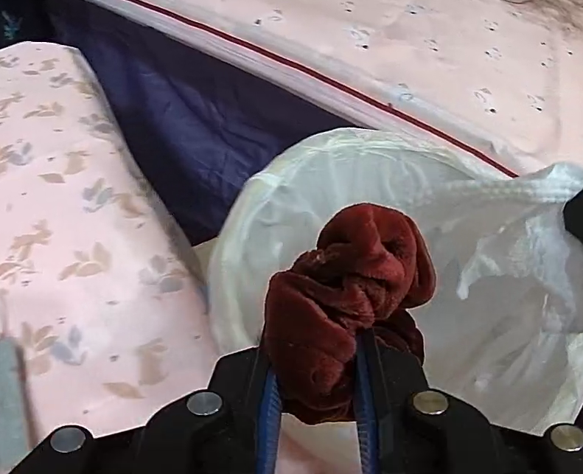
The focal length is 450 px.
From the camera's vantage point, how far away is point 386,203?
0.37 metres

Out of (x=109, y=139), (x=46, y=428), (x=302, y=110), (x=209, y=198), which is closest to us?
(x=46, y=428)

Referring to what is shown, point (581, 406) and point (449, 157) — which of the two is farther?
point (449, 157)

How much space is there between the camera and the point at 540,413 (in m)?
0.21

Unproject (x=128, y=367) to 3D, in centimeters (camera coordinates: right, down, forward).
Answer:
(-8.4, 6.8, 21.6)

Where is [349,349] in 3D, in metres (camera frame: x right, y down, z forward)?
(0.013, 0.026, 0.102)

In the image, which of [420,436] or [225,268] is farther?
[225,268]

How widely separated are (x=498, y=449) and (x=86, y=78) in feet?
1.39

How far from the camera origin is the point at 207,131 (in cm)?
70.1

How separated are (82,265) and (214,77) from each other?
43.8cm

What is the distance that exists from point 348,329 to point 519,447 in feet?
0.16

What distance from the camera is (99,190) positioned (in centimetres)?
27.7

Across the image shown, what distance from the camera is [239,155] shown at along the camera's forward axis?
0.71m

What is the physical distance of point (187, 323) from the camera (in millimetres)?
235

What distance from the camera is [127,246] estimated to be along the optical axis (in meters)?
0.26

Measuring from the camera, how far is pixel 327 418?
0.11m

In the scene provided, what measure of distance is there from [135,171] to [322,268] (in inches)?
9.69

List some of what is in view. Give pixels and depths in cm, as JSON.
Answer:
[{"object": "white bin bag", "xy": [388, 191], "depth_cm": 36.6}, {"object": "higher pink-covered table", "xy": [351, 15], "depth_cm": 41.8}, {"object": "dark red velvet scrunchie", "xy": [351, 280], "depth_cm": 10.7}]
